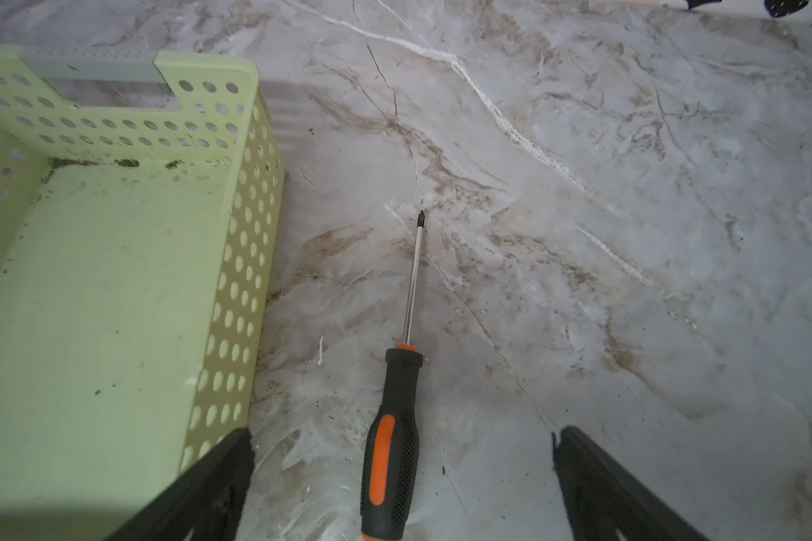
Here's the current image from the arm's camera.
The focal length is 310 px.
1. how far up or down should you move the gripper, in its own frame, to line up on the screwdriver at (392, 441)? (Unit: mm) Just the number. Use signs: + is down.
72
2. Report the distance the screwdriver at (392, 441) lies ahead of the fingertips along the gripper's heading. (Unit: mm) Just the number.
53
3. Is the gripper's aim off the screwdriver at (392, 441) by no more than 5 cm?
Nope.
